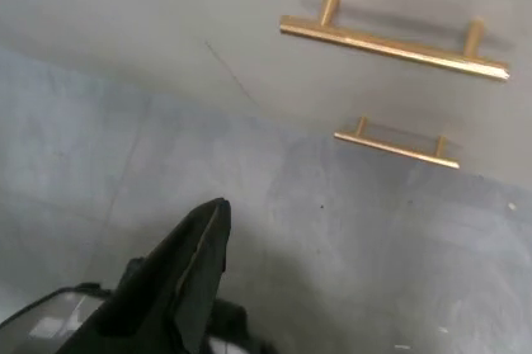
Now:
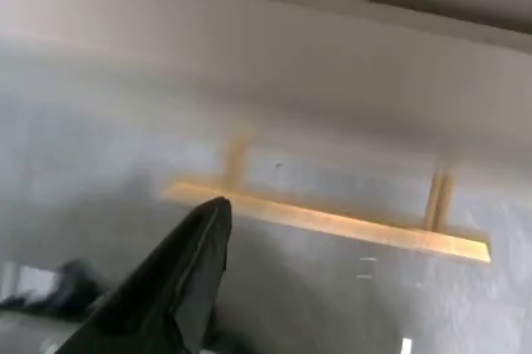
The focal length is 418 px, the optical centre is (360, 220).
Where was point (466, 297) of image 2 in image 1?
[487, 347]
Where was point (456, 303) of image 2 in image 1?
[477, 352]
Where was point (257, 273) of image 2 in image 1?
[291, 302]
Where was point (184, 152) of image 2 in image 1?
[244, 189]
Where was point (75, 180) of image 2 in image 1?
[151, 205]
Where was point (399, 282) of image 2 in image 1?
[422, 324]
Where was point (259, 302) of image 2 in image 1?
[290, 331]
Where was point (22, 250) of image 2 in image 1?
[97, 261]
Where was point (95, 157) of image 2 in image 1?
[171, 188]
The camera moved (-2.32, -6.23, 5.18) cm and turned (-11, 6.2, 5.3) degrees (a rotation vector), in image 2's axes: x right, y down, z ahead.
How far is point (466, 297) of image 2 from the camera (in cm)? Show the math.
Same point in image 1: (487, 347)
Lens distortion: small
Corrected for the turn = (487, 347) rotated by (11, -6.2, -5.3) degrees = (442, 252)
Disparity in y = 252 − 297 = -45 px
Pixels from centre = 252 − 220 = 32 px
Depth = (focal length × move down − pixels from centre × move ahead) / disparity = (418 × (-6.23) − 32 × 5.18) / (-45) = (-2604.14 − 165.76) / (-45) = -2769.9 / (-45) = 61.6 cm
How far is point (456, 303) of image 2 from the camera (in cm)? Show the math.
Same point in image 1: (477, 352)
Lens distortion: small
Corrected for the turn = (477, 352) rotated by (11, -6.2, -5.3) degrees = (433, 257)
Disparity in y = 257 − 303 = -46 px
Pixels from centre = 257 − 220 = 37 px
Depth = (focal length × move down − pixels from centre × move ahead) / disparity = (418 × (-6.23) − 37 × 5.18) / (-46) = (-2604.14 − 191.66) / (-46) = -2795.8 / (-46) = 60.8 cm
